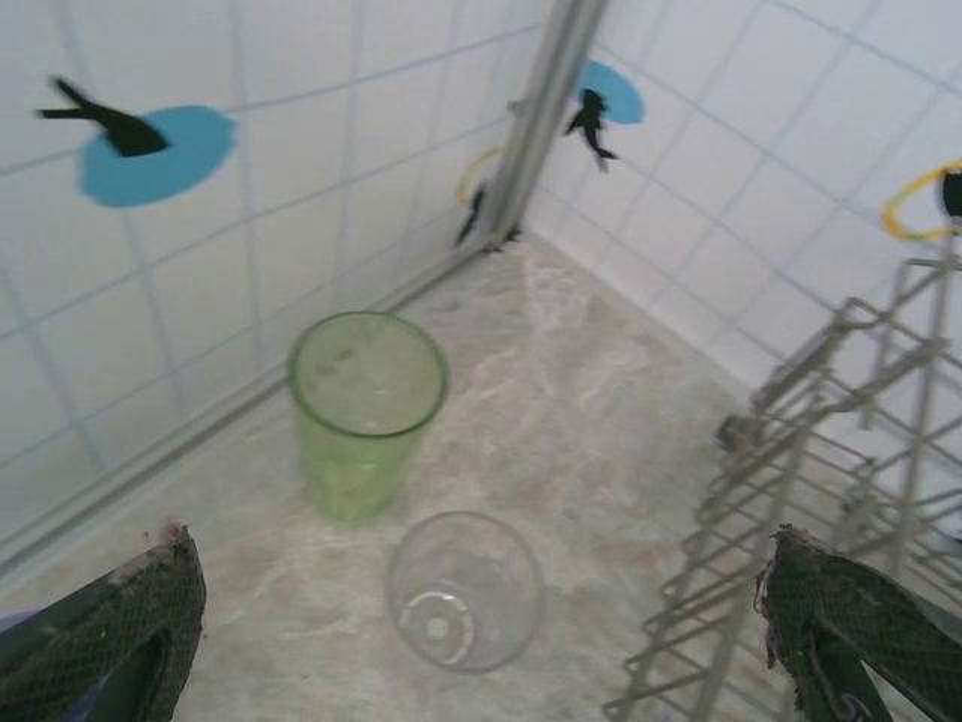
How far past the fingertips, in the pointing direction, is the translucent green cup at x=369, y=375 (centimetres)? Around 24.8 cm
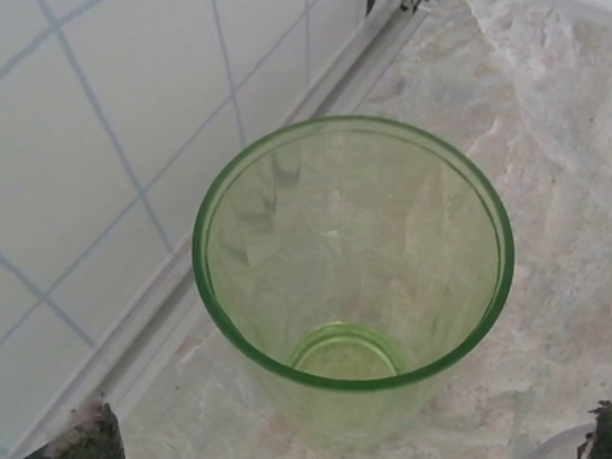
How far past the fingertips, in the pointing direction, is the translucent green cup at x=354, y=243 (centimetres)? Around 11.4 cm
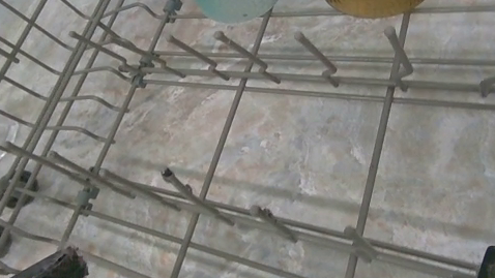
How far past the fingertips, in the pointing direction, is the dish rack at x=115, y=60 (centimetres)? Around 35.0 cm
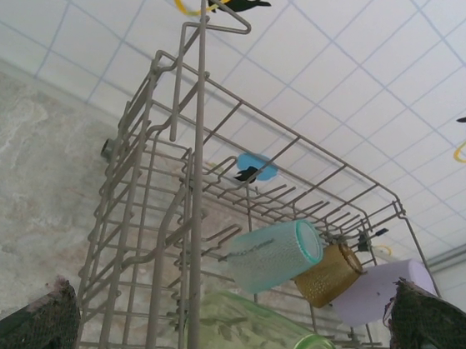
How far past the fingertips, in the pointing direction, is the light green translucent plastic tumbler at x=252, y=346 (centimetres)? Around 11.9 cm
